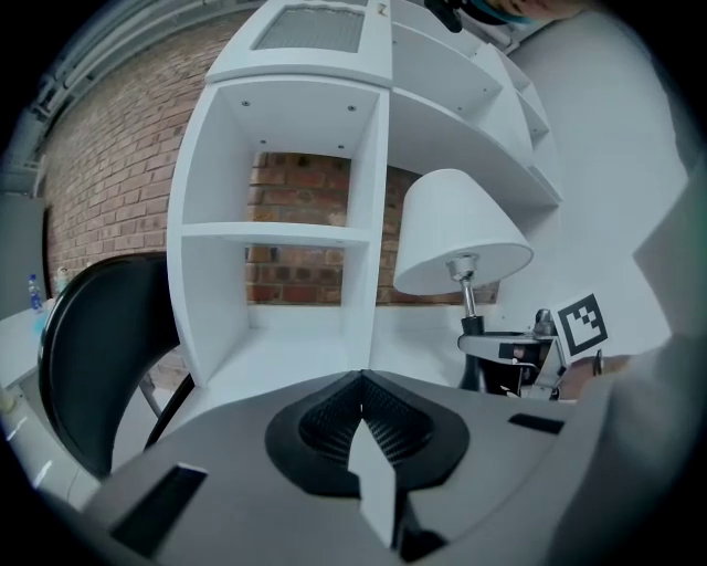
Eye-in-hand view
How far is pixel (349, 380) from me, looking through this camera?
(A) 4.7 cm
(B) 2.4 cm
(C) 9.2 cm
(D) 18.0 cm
C
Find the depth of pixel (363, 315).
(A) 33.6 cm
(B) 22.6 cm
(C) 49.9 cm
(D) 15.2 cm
B
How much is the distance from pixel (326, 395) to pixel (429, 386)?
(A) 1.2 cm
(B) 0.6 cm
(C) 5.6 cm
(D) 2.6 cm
C
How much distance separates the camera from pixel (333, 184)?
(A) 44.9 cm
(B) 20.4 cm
A
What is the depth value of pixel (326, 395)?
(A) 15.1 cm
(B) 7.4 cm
B
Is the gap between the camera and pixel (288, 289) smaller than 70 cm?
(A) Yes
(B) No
A
